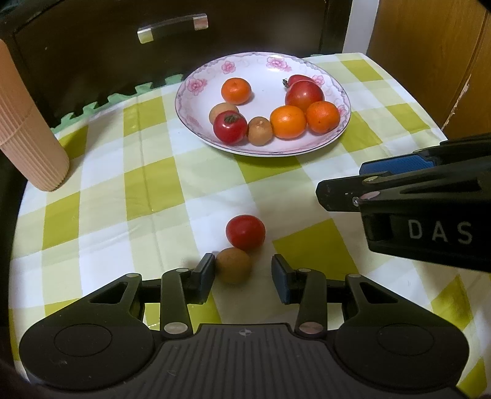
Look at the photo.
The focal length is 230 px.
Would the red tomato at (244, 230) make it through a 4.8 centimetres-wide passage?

Yes.

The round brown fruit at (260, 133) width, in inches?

0.9 inches.

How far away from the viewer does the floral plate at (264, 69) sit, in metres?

0.260 metres.

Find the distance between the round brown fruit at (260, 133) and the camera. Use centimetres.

19.6 centimetres.

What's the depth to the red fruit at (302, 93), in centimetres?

19.8 centimetres.

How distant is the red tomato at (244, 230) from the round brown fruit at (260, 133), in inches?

3.6 inches.

